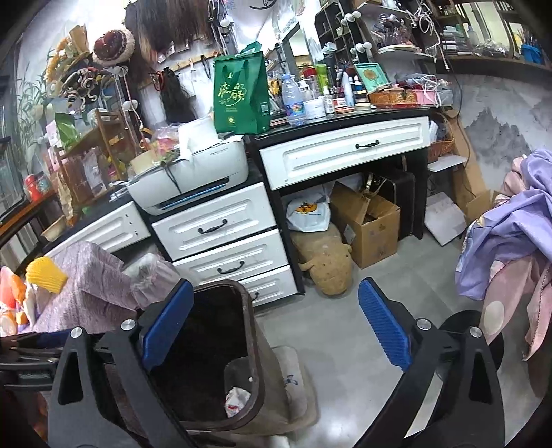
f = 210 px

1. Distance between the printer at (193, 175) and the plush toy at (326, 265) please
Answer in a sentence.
The segment joining the printer at (193, 175) and the plush toy at (326, 265) has a length of 61.4 cm.
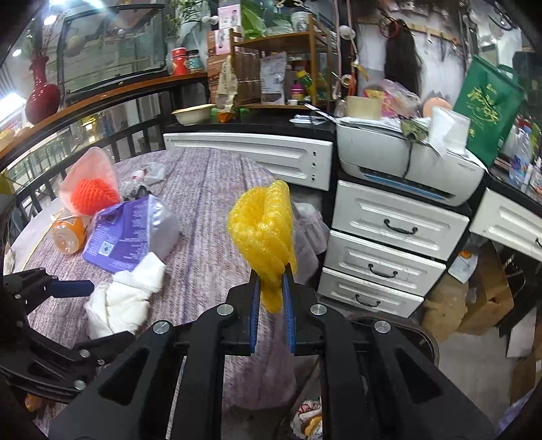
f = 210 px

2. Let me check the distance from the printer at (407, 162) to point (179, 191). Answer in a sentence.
Between the printer at (407, 162) and point (179, 191), the distance is 48.6 cm.
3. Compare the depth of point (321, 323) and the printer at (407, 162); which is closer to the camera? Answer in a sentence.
Between point (321, 323) and the printer at (407, 162), the lens is nearest to point (321, 323).
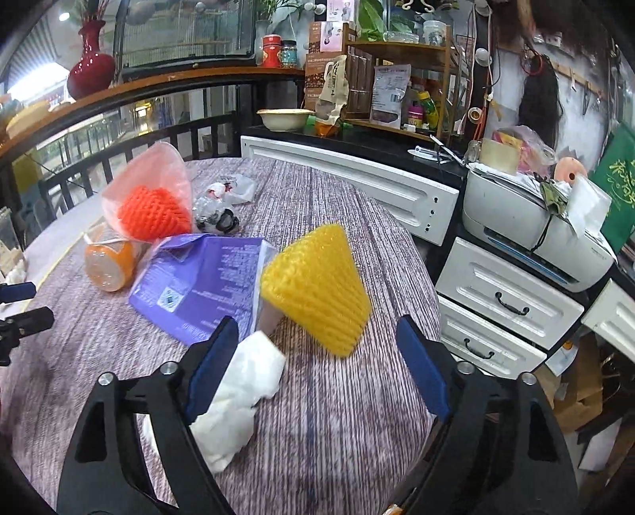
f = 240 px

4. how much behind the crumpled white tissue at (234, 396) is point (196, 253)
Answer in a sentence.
Compared with the crumpled white tissue at (234, 396), point (196, 253) is farther from the lens by 8.5 cm.
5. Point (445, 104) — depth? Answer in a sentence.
The estimated depth of point (445, 104) from the camera is 49.9 cm.
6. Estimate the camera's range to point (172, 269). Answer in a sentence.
In this image, the depth of point (172, 269) is roughly 20.3 cm.
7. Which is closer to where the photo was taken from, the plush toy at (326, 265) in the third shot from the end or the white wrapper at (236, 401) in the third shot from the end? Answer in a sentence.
Between the white wrapper at (236, 401) in the third shot from the end and the plush toy at (326, 265) in the third shot from the end, the nearer to the camera turns out to be the white wrapper.
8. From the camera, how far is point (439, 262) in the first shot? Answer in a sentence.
The z-distance from the camera to point (439, 262) in the first shot is 86.0 cm.
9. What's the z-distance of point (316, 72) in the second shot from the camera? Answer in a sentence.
Seen from the camera, point (316, 72) in the second shot lies at a depth of 55.5 cm.
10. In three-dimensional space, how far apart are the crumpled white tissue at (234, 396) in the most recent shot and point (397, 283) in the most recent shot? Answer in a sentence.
As the crow flies, the crumpled white tissue at (234, 396) in the most recent shot to point (397, 283) in the most recent shot is 17.9 cm.
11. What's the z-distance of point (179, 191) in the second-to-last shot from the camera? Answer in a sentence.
Point (179, 191) in the second-to-last shot appears at a camera distance of 34.3 cm.
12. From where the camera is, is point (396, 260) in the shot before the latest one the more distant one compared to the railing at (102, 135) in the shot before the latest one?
No.
